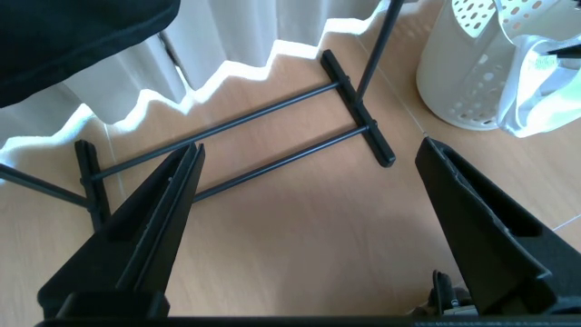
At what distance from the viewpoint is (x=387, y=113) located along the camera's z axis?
34.80 inches

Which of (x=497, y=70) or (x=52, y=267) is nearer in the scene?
(x=497, y=70)

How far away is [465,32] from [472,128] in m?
0.323

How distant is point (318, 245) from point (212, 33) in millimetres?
618

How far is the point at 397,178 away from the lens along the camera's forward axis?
2.640 ft

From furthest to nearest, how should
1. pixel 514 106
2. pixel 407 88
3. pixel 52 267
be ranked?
1. pixel 407 88
2. pixel 52 267
3. pixel 514 106

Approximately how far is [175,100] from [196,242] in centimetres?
40.6

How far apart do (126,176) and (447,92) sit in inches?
34.68

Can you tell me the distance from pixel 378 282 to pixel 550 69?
0.548 metres

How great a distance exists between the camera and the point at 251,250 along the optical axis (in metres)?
0.739

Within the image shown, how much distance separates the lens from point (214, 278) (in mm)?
715

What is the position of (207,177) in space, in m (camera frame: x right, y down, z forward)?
(-0.215, 0.044, 0.811)

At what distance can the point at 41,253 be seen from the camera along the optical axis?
29.58 inches

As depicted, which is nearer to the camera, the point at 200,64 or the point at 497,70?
the point at 497,70

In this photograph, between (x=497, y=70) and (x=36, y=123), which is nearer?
(x=497, y=70)

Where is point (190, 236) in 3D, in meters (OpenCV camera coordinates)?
(-0.244, 0.190, 0.753)

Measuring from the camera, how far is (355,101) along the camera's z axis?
844 millimetres

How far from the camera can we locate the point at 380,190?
2.601 feet

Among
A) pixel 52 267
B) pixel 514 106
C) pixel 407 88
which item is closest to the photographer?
pixel 514 106

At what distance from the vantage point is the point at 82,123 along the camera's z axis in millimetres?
876

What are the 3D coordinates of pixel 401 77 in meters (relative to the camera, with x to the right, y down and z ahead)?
(0.359, -0.262, 0.933)

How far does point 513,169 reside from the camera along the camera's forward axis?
81.3 cm

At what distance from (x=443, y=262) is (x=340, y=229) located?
0.258 m
